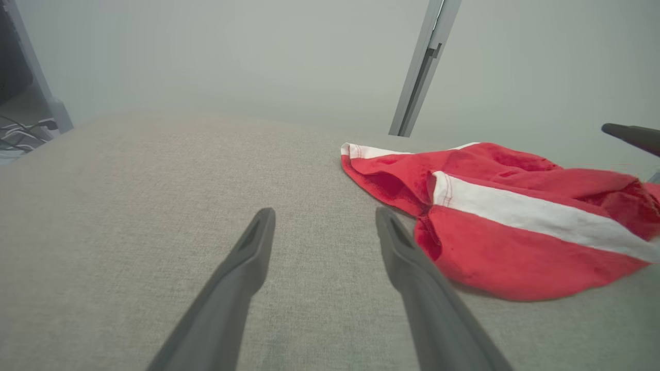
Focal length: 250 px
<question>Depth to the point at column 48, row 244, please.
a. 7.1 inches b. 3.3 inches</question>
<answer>a</answer>
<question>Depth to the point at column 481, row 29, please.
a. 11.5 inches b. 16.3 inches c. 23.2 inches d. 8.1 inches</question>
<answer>c</answer>
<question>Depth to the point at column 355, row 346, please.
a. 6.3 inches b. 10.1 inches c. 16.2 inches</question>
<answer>a</answer>
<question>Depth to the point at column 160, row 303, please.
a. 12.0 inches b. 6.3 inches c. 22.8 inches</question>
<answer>b</answer>
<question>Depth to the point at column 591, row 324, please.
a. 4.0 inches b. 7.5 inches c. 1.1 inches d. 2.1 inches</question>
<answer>b</answer>
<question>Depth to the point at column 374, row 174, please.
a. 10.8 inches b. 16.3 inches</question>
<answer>a</answer>
